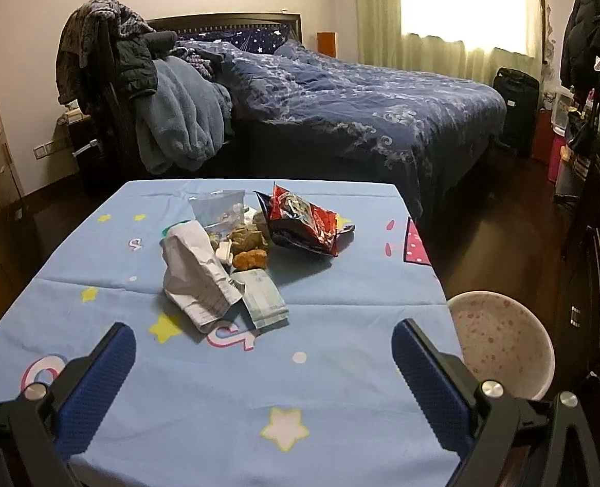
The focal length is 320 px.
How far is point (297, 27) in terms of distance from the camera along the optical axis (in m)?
2.70

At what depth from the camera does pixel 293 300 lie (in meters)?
0.35

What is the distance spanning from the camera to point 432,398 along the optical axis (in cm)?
8.2

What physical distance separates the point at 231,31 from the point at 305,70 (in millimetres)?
1478

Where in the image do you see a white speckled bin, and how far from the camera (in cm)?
(499, 344), 47.0 cm

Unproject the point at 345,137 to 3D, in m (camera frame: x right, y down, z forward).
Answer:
(0.123, -0.274, 0.788)

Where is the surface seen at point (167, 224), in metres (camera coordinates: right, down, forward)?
(-0.212, -0.031, 0.477)

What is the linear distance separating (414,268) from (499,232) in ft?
4.24

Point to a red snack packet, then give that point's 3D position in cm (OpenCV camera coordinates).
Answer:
[301,221], at (0.2, -2.7, 38.9)

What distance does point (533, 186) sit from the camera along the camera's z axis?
181.1cm

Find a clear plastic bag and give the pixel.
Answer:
(219,208)

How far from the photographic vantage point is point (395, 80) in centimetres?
154.8

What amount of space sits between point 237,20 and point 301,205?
264.5cm

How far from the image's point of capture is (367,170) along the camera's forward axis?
2.548 feet

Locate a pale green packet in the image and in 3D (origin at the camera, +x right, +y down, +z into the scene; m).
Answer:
(262, 301), at (-0.038, 0.061, 0.325)

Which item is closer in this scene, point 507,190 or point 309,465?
point 309,465

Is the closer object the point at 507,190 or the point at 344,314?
the point at 344,314

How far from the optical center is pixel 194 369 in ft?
0.89

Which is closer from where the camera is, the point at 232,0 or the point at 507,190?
the point at 507,190

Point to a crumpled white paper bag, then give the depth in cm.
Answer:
(196, 275), 32.4 cm

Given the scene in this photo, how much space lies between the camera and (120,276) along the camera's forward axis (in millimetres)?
371

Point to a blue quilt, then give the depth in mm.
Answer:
(368, 108), 852 mm

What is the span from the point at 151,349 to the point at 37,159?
218.7cm
